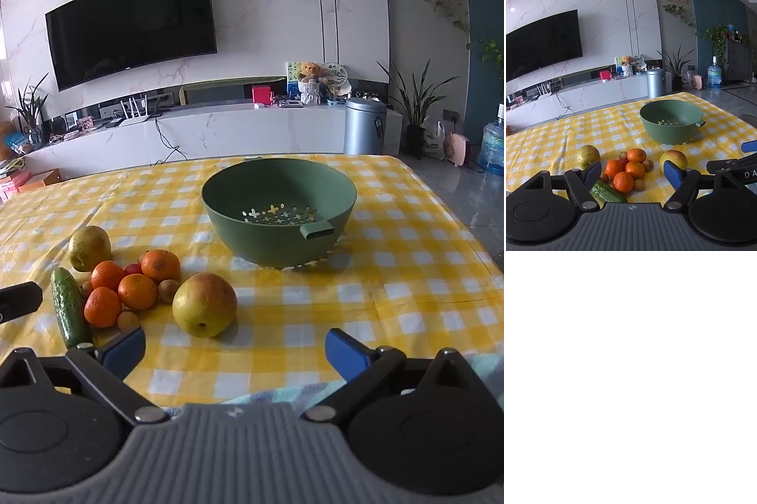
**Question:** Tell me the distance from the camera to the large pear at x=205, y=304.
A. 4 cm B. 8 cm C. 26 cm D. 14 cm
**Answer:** C

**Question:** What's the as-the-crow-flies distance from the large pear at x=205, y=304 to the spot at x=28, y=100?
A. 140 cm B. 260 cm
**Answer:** B

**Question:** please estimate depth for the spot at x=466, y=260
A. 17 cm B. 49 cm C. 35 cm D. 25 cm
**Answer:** C

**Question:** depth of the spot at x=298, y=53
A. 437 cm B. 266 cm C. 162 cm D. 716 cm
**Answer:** C

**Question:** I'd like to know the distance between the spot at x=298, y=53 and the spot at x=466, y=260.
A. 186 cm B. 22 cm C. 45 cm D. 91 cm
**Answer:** A

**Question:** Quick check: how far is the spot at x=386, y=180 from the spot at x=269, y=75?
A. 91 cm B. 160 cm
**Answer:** B

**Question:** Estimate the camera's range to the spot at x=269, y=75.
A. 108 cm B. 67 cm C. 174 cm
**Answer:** C

